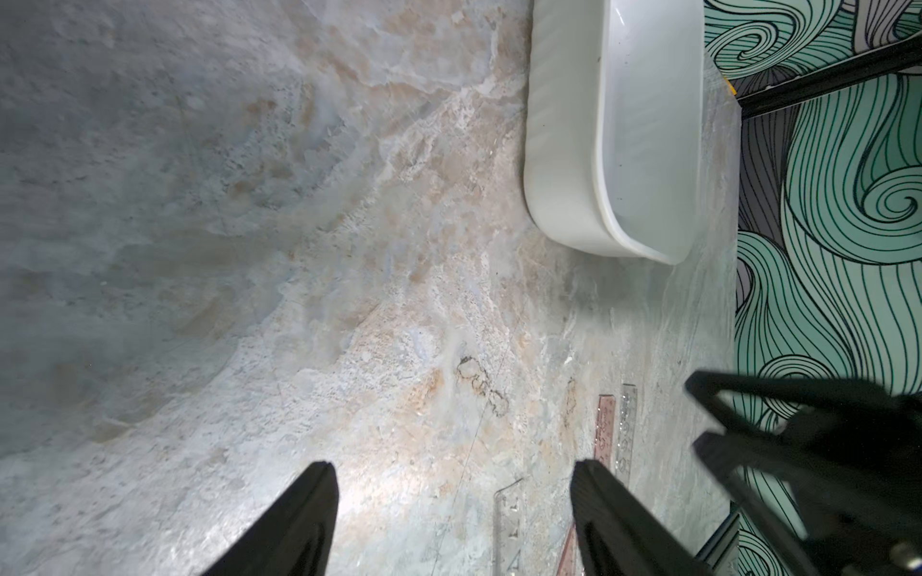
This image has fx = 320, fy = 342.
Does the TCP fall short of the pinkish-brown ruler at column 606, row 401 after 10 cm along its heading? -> Yes.
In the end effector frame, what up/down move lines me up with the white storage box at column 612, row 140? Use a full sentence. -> In the gripper's frame, the white storage box sits relative to its pointing line, up or down, at 7.0 cm up.
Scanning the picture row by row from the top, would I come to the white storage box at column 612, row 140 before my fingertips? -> Yes.
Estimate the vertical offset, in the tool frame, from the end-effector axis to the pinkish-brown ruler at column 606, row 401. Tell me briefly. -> Shift 14.0 cm down.
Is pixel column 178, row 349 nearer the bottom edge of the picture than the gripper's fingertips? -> No.
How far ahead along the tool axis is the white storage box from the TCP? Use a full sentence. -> Ignoring sideways offset, the white storage box is ahead of the fingertips along the gripper's pointing direction by 28.3 cm.
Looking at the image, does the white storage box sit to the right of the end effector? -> Yes.
